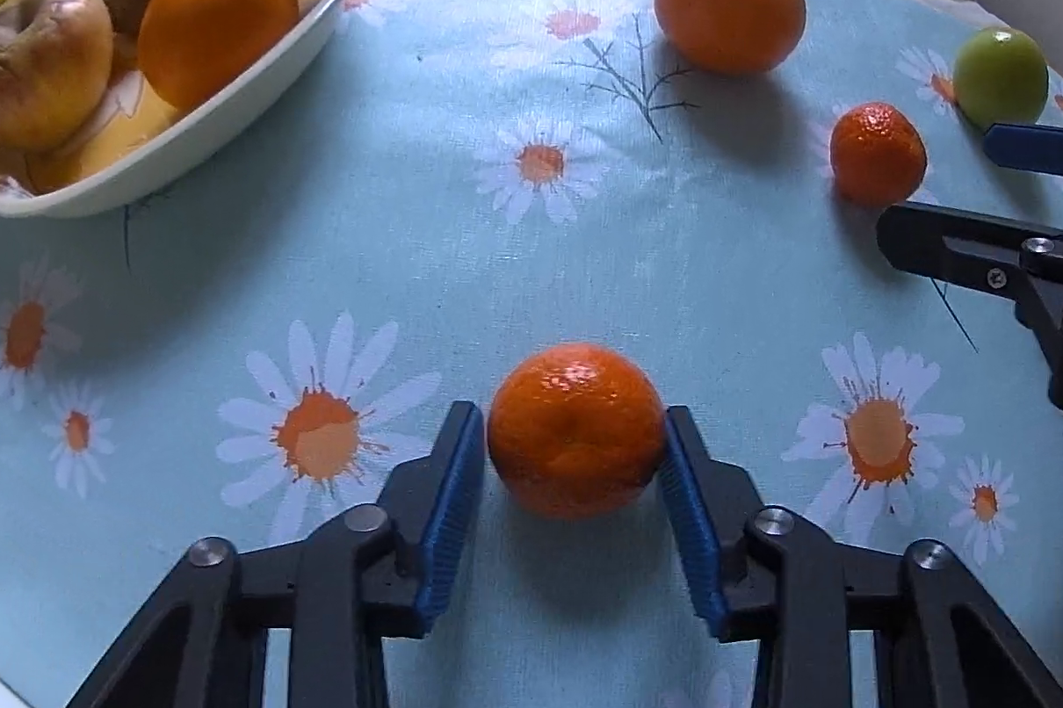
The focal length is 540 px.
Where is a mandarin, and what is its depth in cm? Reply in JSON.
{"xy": [575, 440], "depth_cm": 9.9}
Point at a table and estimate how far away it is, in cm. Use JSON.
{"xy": [418, 288], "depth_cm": 14.3}
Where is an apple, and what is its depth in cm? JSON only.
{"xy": [1001, 76], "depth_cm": 17.8}
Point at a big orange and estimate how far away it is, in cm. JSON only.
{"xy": [729, 5], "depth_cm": 15.9}
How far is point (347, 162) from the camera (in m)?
0.159
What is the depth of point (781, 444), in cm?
13.3
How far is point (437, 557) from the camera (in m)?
0.075
